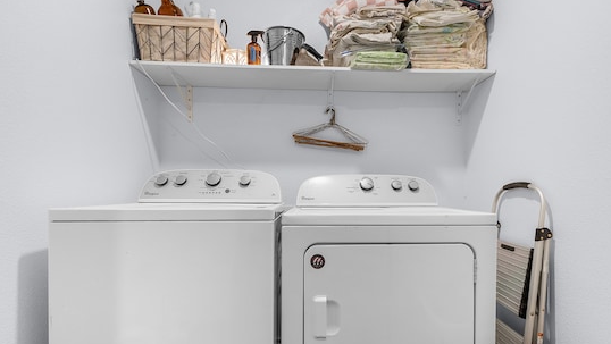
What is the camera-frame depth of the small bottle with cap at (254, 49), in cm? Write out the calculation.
Opposite edges: (255, 29), (253, 65)
True size across the line of sight: about 17.6 cm
Apparent size = sqrt((255 - 253)^2 + (65 - 29)^2) = 36 px
Focal length: about 330 px
Depth = focal length * true size / apparent size = 330 * 17.6 / 36 = 161.3 cm
